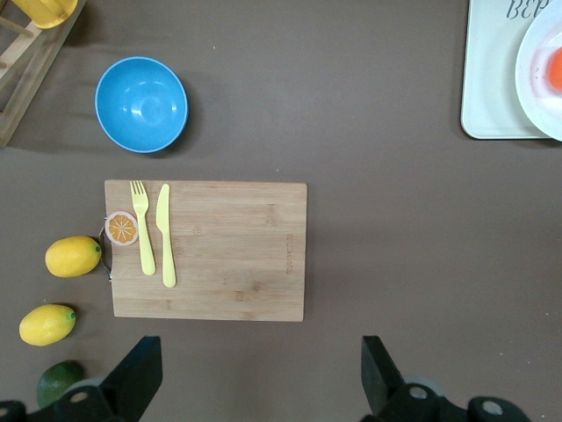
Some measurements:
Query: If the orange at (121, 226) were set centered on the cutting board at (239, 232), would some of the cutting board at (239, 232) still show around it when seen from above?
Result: yes
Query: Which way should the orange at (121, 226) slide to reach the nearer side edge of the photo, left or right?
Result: left
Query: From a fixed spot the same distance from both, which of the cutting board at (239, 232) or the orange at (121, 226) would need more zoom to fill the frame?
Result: the orange
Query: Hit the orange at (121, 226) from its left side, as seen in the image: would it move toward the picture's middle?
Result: yes
